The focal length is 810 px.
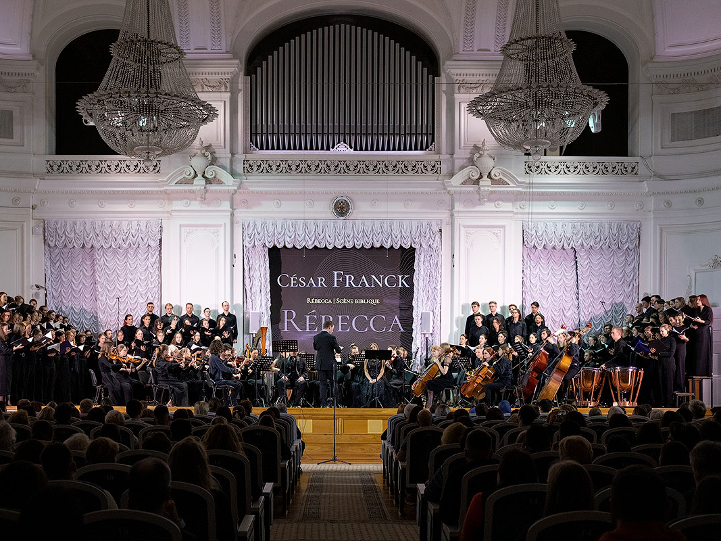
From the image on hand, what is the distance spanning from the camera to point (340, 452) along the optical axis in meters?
11.7

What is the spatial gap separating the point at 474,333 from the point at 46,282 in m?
8.84

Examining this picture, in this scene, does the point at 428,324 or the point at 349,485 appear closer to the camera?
the point at 349,485

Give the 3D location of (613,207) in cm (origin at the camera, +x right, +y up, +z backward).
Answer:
(529, 131, -1702)

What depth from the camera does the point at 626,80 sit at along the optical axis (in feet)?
59.2

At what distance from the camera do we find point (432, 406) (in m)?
11.0

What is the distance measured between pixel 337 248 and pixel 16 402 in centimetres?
688

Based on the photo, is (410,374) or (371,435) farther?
(410,374)

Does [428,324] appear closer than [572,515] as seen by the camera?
No

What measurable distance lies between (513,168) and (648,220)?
304 cm

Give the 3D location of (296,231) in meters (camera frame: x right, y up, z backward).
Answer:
(-1.34, 0.81, -16.85)

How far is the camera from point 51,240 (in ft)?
54.7

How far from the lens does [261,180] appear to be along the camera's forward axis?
16.8 meters

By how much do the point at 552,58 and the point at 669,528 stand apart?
1003 centimetres

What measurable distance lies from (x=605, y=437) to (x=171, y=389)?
8.90 metres

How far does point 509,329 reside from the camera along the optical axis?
51.5 feet

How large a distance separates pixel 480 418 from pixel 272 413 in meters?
2.14

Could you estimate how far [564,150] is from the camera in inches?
685

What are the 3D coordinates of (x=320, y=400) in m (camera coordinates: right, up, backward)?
(-0.69, -2.25, -14.03)

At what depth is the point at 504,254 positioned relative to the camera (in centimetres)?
1673

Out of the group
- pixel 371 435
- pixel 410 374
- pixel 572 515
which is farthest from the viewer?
pixel 410 374

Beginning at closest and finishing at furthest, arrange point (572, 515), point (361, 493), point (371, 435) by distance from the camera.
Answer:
point (572, 515) → point (361, 493) → point (371, 435)

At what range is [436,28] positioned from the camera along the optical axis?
17.5 metres
